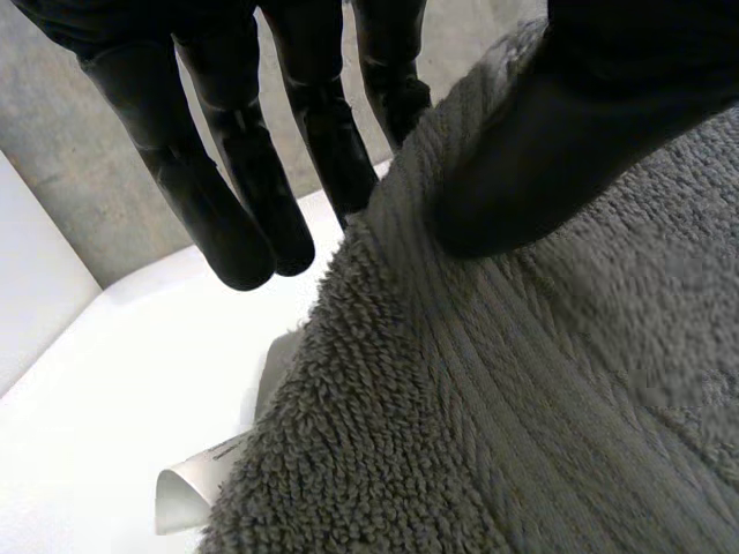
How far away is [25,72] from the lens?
47.8 centimetres

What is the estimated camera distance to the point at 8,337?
39.2 centimetres

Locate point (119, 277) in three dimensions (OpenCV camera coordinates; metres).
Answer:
(-0.317, -0.004, 0.568)

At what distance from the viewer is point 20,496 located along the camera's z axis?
0.748ft

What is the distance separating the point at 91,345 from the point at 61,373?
3.5cm

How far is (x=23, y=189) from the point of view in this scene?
19.70 inches

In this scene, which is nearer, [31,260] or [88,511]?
[88,511]

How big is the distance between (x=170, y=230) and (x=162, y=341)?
0.887ft

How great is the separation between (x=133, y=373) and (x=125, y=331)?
0.09 m

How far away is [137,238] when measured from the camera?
0.56 metres

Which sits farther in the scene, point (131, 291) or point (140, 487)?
point (131, 291)

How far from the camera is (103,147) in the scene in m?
0.52

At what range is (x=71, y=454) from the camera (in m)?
0.24

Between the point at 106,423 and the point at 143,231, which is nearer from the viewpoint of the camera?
the point at 106,423

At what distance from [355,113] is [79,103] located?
1.011 ft

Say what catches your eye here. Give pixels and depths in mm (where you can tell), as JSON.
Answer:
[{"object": "bench", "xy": [104, 392], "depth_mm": 297}, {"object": "towel", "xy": [484, 405]}, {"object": "white tag", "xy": [191, 494]}]

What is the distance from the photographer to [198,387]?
0.849 feet

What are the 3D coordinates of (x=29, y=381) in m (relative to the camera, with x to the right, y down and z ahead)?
(-0.278, 0.082, 0.366)
